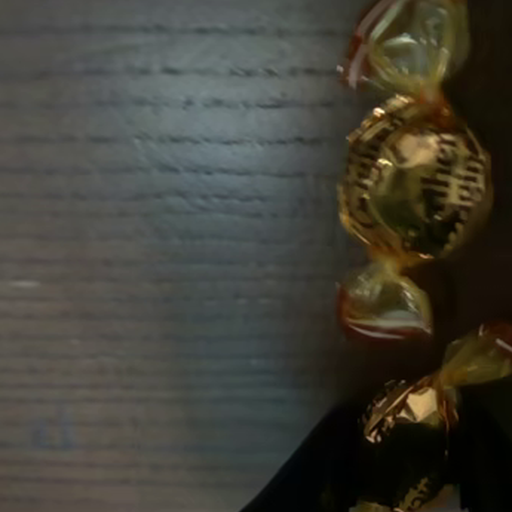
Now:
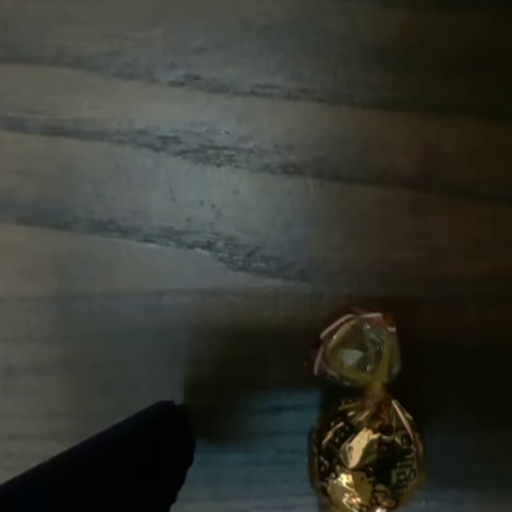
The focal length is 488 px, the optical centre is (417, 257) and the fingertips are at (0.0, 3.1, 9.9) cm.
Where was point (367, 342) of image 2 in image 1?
[420, 32]
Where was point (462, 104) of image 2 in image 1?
out of view
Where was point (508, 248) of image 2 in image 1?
out of view
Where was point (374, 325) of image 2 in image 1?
[431, 5]
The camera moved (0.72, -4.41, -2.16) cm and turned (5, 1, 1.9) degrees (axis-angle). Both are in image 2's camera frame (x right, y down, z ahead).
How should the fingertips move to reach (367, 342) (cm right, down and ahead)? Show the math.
In image 1: (420, 32)
Lens distortion: small
Corrected for the turn = (420, 32) rotated by (-5, -1, -1.9) degrees = (405, 82)
Disparity in y = 82 - 342 = -260 px
Pixels from centre = 82 - 257 = -175 px
Depth = (focal length × move down - pixels from centre × move ahead) / disparity = (488 × (-4.41) - (-175) × (-2.16)) / (-260) = (-2152.08 - 378) / (-260) = -2530.08 / (-260) = 9.7 cm
Right of the camera = (x - centre x) × depth / focal length = (367 - 417) × 9.7 / 488 = -1.0 cm
Down from the camera = (y - centre y) × depth / focal length = (342 - 257) × 9.7 / 488 = 1.7 cm
Offset = (right, down, depth) - fingertips = (-1.0, 1.7, 9.7) - (0.0, 3.1, 9.9) = (-1.0, -1.4, -0.2) cm
Would closing now pinch that exact spot? maybe
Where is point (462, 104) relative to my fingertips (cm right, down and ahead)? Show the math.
In image 1: out of view, so can't triangulate
Estimated depth ≈ 9.2 cm
Right of the camera = (x - centre x) × depth / focal length = (462 - 417) × 9.2 / 488 = 0.8 cm
Down from the camera = (y - centre y) × depth / focal length = (104 - 257) × 9.2 / 488 = -2.9 cm
Offset = (right, down, depth) - fingertips = (0.8, -2.9, 9.2) - (0.0, 3.1, 9.9) = (0.8, -6.0, -0.7) cm
Would closing now pinch that exact spot? no
